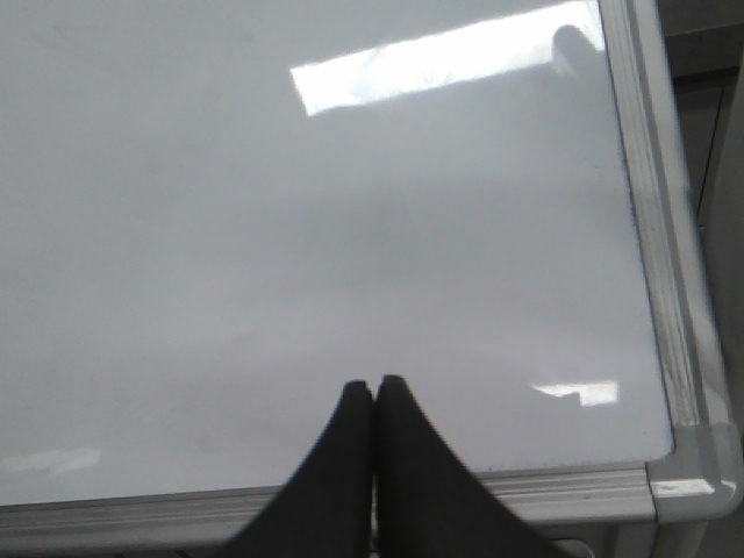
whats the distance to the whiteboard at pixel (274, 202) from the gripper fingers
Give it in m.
~0.139 m
